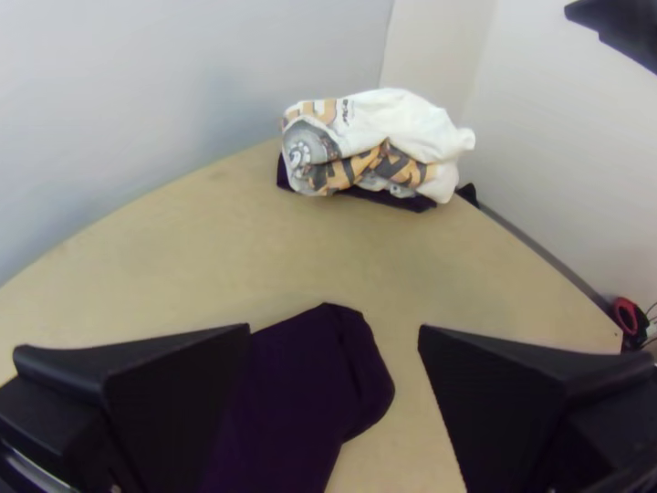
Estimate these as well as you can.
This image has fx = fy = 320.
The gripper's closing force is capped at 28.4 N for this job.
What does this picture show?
A robot gripper's two black fingers are over a beige table with a dark purple cloth between them and a bundled white printed cloth near the far edge.

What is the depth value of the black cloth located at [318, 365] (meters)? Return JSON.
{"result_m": 0.297}

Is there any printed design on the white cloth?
Yes, it has a printed design on it.

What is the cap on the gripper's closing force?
The closing force is capped at 28.4 N.

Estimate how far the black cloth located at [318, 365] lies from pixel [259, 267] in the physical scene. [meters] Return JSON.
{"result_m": 0.150}

